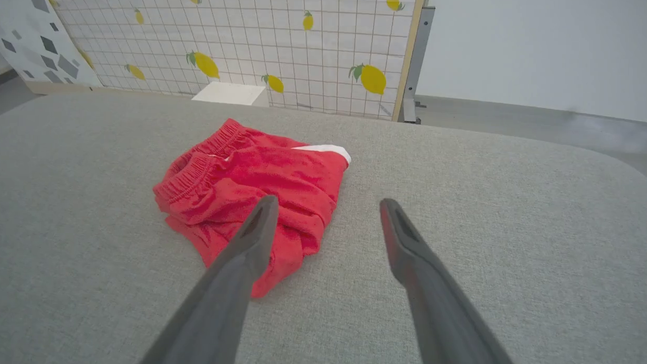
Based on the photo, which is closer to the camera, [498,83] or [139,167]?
[139,167]

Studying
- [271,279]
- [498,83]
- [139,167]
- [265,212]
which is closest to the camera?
[265,212]

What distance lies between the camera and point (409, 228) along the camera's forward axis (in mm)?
90

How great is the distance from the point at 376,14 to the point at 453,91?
462mm

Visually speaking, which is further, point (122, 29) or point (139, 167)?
point (122, 29)

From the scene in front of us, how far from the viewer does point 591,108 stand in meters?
0.897

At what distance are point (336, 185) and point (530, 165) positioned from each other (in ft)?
0.816

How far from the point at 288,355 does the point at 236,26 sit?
0.903 metres

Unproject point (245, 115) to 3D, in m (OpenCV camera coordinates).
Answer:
(-0.120, -0.103, 0.397)

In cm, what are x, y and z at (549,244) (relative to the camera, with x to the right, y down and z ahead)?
(20.3, 5.6, 23.1)

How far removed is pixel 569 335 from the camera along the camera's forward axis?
0.590ft

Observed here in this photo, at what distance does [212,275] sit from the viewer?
0.219ft

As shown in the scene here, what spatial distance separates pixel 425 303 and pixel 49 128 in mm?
555

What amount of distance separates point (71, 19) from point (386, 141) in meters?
1.296

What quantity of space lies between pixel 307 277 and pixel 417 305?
0.148m

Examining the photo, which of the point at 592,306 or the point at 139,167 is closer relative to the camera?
the point at 592,306

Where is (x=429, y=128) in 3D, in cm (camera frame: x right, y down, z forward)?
(15.7, -7.9, 38.3)

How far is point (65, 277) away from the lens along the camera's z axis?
210 mm

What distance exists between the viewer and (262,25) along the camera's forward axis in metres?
0.776

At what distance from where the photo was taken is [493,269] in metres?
0.212

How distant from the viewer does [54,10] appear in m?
0.882

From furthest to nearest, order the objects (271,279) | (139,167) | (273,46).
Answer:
(273,46), (139,167), (271,279)

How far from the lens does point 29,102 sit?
1.500 feet
